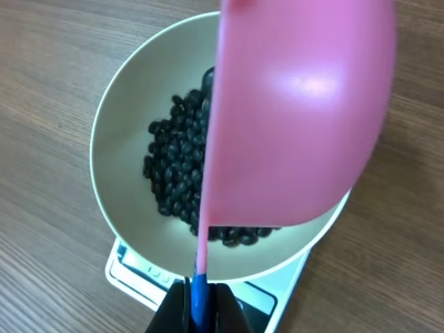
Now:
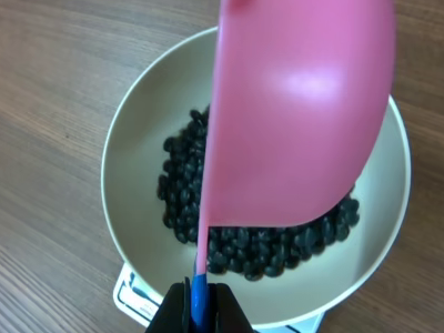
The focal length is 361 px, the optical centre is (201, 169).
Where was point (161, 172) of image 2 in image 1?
[146, 153]
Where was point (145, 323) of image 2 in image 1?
[137, 297]
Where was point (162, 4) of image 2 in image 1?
[147, 0]
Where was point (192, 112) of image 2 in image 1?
[174, 98]
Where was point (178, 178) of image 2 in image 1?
[161, 157]
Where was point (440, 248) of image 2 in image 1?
[402, 217]
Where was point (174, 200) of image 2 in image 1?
[159, 178]
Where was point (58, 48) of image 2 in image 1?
[50, 43]
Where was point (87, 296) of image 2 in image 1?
[81, 275]
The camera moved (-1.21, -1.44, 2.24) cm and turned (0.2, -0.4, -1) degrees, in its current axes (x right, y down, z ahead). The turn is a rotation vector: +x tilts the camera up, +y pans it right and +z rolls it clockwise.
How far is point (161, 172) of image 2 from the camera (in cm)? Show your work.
Match in image 1: (146, 153)
Lens distortion: small
With the camera's turn undone = (146, 153) rotated by (-0.2, 0.4, 1) degrees = (149, 153)
Shift in y = 153 − 172 = -19 px
Pixels from centre = 153 − 169 = -16 px
Depth = (focal length × move down − pixels from centre × move ahead) ÷ shift = (361 × (-1.44) − (-16) × 2.24) ÷ (-19) = (-519.84 − (-35.84)) ÷ (-19) = -484 ÷ (-19) = 25.5 cm
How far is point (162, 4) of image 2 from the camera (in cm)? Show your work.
Match in image 1: (147, 0)
Lens distortion: small
With the camera's turn undone = (147, 0) rotated by (-0.2, 0.4, 1) degrees = (153, 1)
Shift in x = 153 − 162 = -9 px, too small to triangulate
Depth by eye ≈ 35.1 cm
